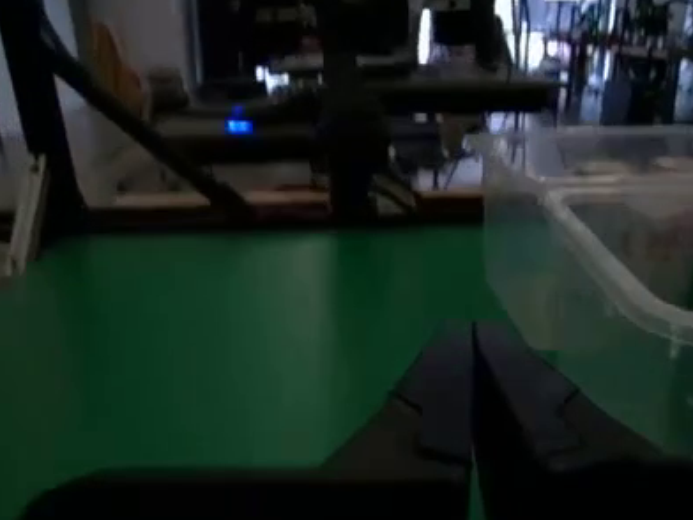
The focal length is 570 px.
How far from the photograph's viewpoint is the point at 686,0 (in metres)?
4.325

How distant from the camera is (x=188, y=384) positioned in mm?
439

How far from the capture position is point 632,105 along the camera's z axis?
4.591 m

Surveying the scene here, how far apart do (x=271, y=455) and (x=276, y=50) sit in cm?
31.1

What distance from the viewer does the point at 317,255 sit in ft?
2.161

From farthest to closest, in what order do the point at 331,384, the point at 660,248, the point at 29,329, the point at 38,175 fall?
the point at 38,175
the point at 29,329
the point at 331,384
the point at 660,248

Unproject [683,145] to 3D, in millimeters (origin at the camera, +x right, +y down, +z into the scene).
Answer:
(327, -110, 530)

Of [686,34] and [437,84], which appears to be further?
[686,34]

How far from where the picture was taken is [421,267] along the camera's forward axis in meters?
0.614

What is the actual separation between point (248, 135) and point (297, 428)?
0.755 metres

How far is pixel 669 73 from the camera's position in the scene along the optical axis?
14.404ft

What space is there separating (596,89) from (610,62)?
0.235m

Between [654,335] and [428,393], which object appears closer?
[428,393]

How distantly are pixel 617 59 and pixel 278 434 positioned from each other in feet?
16.647

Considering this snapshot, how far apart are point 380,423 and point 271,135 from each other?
101.5cm

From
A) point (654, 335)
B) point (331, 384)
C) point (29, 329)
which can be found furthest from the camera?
point (29, 329)

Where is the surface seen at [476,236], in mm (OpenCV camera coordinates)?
(160, -29, 699)

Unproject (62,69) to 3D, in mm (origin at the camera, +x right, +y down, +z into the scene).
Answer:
(-306, -206, 646)

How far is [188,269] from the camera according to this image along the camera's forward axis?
2.091 feet

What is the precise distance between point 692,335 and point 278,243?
54.5cm

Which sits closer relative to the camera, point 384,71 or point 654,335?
point 654,335

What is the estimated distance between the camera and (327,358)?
464 mm

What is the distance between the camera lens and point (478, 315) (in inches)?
20.14
